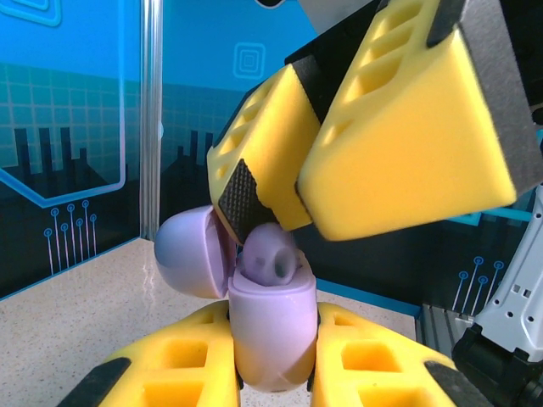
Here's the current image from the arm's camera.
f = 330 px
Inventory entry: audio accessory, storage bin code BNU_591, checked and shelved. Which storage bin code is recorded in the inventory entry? The recorded storage bin code is BNU_591.
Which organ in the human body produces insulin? The pancreas
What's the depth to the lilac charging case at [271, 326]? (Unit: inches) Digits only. 2.6
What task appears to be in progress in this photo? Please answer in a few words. Handling an earbud at its charging case
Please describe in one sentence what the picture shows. Yellow and black gripper fingers surround an open lilac case with an earbud at its opening, above a speckled pale surface with blue and black decorated panels behind.
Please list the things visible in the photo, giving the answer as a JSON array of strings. ["lilac earbud", "open lilac charging case", "yellow and black gripper fingers", "speckled pale tabletop", "blue and black decorated panels", "metal corner post", "white and black mechanical part"]
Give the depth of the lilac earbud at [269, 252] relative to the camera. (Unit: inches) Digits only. 2.8
